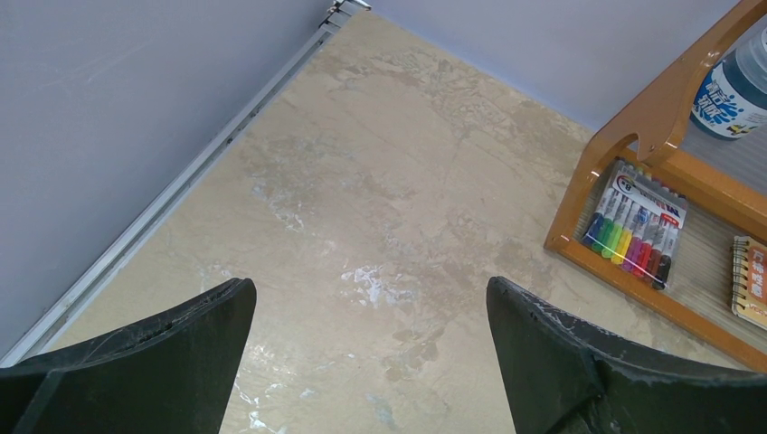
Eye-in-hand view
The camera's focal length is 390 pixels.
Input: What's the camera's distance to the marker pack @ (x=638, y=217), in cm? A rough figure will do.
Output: 45
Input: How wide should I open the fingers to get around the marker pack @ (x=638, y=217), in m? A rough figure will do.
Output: 0.10
